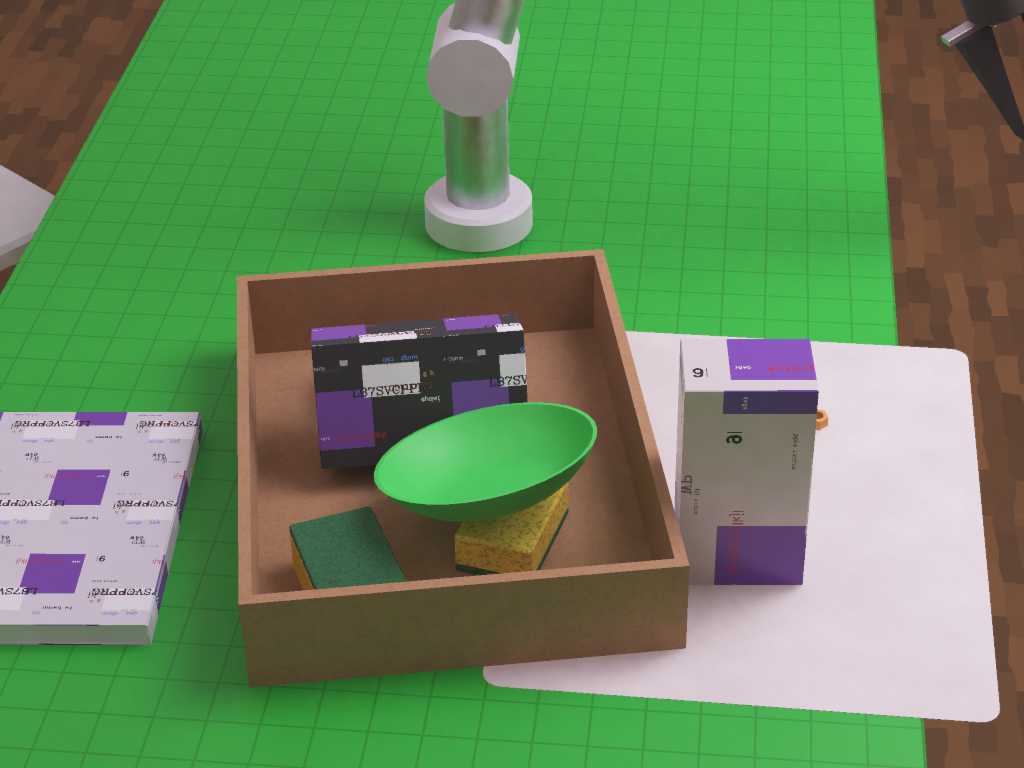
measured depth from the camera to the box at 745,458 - 4.7 ft
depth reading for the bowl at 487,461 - 5.1 ft
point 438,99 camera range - 5.8 ft
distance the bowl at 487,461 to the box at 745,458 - 0.7 ft
